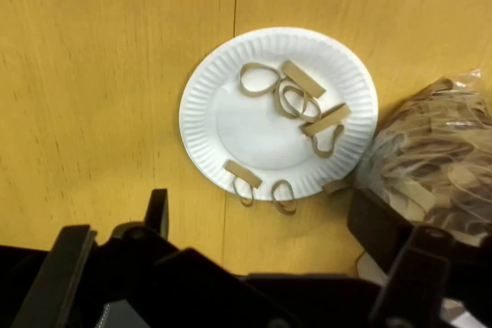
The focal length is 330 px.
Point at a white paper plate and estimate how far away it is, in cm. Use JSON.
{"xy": [260, 132], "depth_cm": 42.3}
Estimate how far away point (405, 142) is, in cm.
31.0
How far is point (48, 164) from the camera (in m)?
0.51
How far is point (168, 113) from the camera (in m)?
0.43
